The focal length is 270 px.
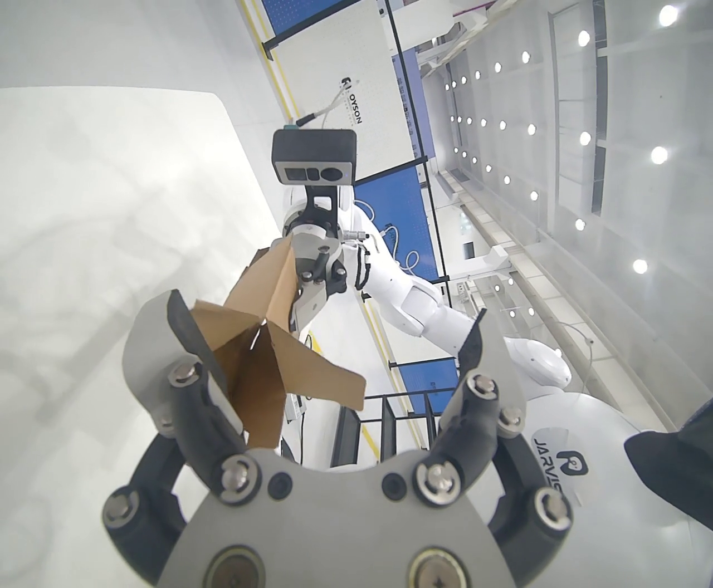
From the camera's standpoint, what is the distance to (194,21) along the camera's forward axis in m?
1.433

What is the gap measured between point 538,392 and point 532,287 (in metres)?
5.571

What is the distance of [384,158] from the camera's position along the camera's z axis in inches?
104.74

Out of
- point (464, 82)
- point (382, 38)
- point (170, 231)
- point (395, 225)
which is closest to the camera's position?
point (170, 231)

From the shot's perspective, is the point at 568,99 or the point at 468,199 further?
the point at 468,199

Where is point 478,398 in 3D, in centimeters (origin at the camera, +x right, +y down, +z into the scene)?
(3.9, 2.9, 7.5)

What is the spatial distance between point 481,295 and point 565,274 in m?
1.592

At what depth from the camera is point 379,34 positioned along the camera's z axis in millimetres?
2131

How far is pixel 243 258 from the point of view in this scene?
20.91 inches

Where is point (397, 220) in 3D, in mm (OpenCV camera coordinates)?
(629, -862, 2951)

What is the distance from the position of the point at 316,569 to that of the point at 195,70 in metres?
2.035

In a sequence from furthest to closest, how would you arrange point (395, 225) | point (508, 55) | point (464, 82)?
1. point (464, 82)
2. point (508, 55)
3. point (395, 225)

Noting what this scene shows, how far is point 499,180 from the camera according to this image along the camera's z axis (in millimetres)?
5621

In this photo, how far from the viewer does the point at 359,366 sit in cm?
291.9

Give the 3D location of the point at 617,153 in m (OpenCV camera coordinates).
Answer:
(3.432, -1.793, 3.002)

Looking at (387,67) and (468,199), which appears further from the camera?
(468,199)

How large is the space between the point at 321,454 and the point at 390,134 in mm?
2830

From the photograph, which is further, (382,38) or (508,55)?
(508,55)

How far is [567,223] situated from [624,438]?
5286mm

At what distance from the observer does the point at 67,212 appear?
25.8cm

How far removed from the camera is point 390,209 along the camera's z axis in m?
2.901

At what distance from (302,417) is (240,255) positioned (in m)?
1.434

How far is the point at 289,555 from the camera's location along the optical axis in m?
0.047
